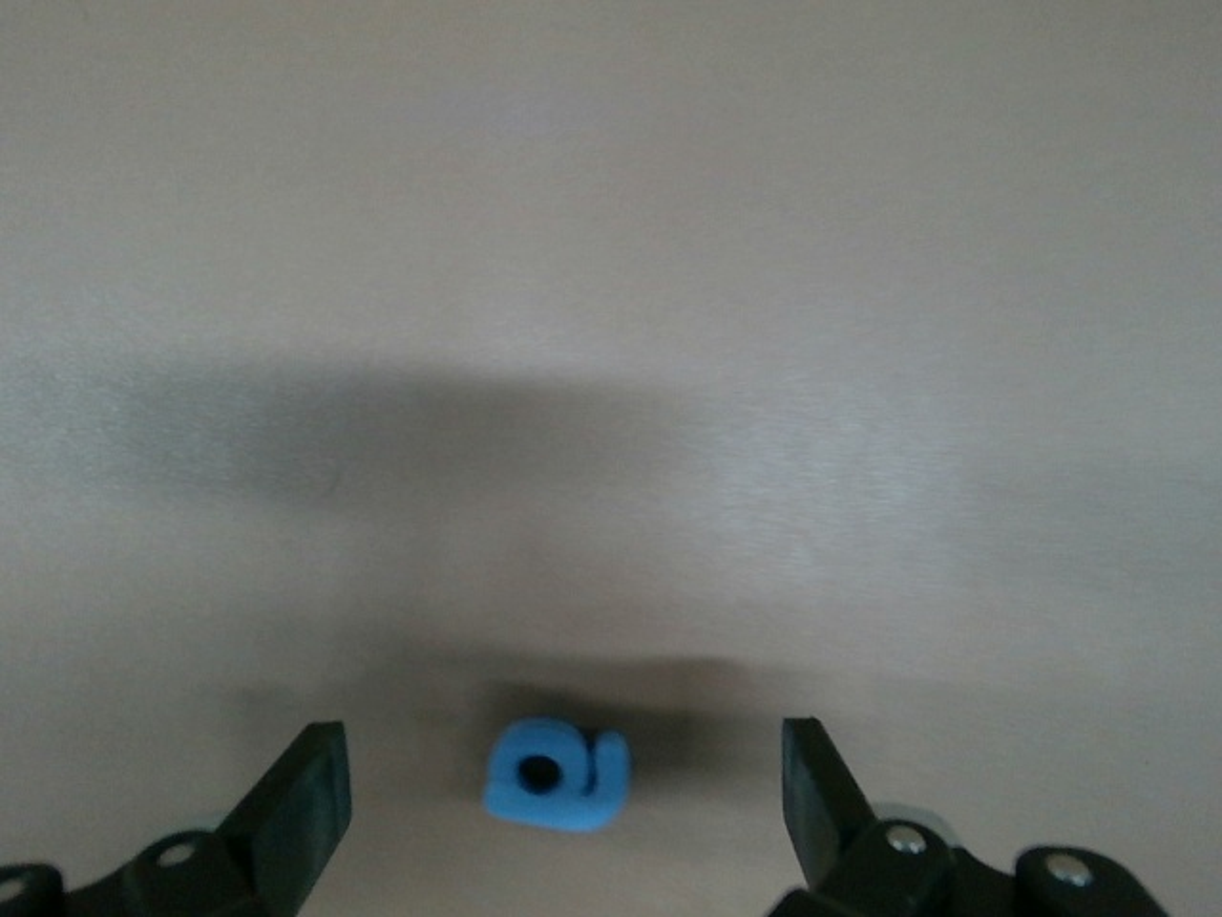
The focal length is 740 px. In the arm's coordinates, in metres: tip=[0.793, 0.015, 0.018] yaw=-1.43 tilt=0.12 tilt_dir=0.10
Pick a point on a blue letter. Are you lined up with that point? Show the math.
Blue letter: pixel (552, 776)
Spot straight below the gripper: (568, 718)
Error right in the image: about -0.004 m
Error up in the image: about -0.014 m
Image right, in the arm's axes = (cos(yaw), sin(yaw)) = (cos(-1.43), sin(-1.43)) = (0.140, -0.990)
Image up, in the arm's axes = (-sin(yaw), cos(yaw)) = (0.990, 0.140)
Move = error right * image right + error up * image up = -0.004 * (0.140, -0.990) + (-0.014) * (0.990, 0.140) = (-0.014, 0.002) m
New position = tip + move = (0.793, 0.015) + (-0.014, 0.002) = (0.779, 0.017) m
Distance to move = sqrt((-0.014)^2 + 0.002^2) = 0.014 m
Lined up (within 0.02 m)? 0.014 < 0.02, so yes
